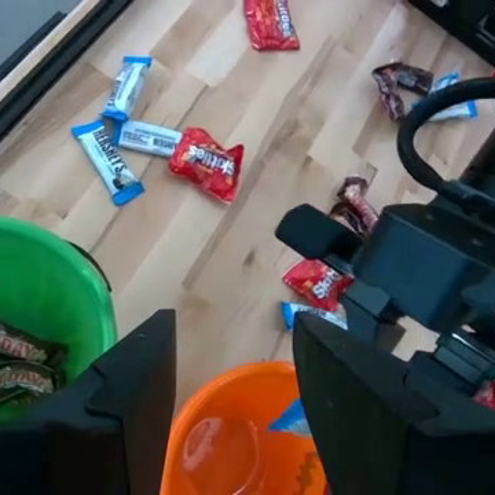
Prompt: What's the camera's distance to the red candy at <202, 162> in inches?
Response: 18.7 inches.

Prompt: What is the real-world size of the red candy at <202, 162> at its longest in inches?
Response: 2.8 inches.

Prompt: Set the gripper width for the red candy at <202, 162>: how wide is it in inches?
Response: 1.9 inches.

